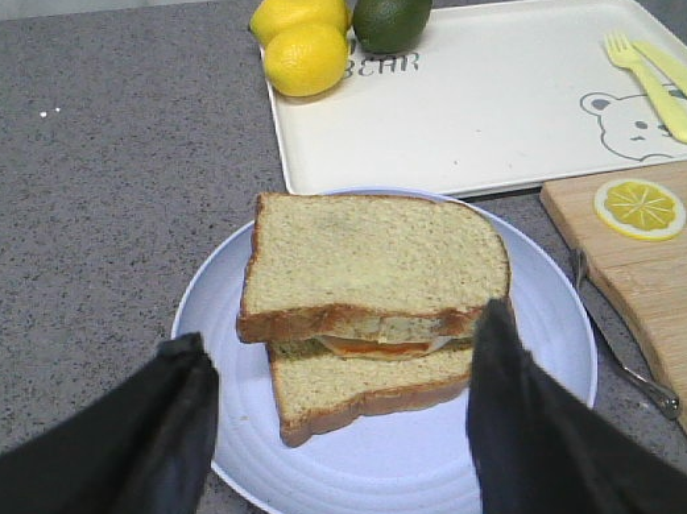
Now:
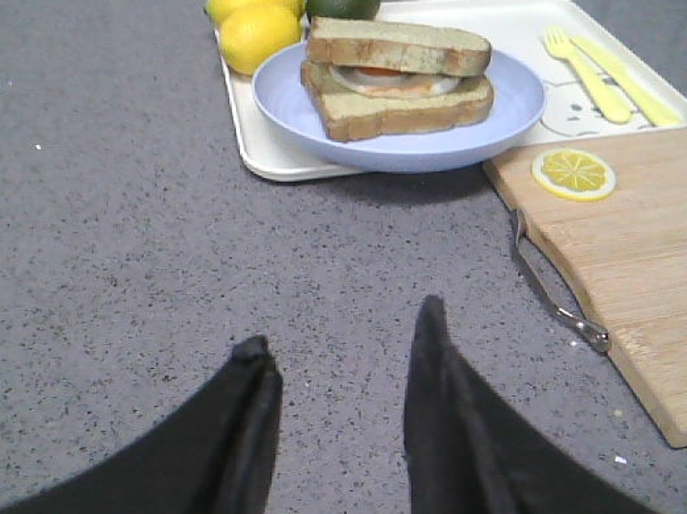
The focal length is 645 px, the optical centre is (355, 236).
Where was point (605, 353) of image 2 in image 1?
[675, 419]
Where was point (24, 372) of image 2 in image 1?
hidden
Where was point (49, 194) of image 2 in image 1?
[97, 233]
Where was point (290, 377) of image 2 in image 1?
hidden
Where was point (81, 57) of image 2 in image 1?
[126, 79]
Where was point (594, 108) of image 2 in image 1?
[660, 126]
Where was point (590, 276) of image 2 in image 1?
[658, 331]
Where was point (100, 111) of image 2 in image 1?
[146, 139]
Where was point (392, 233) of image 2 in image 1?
hidden
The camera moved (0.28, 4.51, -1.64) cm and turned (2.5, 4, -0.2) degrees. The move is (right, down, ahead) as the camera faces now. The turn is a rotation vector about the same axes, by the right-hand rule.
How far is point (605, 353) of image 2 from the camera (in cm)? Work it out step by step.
Same point in image 1: (675, 419)
Lens distortion: small
Corrected for the turn = (675, 419) rotated by (-2.5, -4, 0.2) degrees = (624, 445)
Shift in y = 445 - 353 = 92 px
Pixels from centre = 445 - 236 = 209 px
Depth = (focal length * move down - pixels from centre * move ahead) / shift = (645 * 4.51 - 209 * (-1.64)) / 92 = (2908.95 - (-342.76)) / 92 = 3251.71 / 92 = 35.3 cm
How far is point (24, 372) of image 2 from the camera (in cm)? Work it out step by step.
Same point in image 1: hidden, so can't triangulate
Depth ≈ 34.1 cm
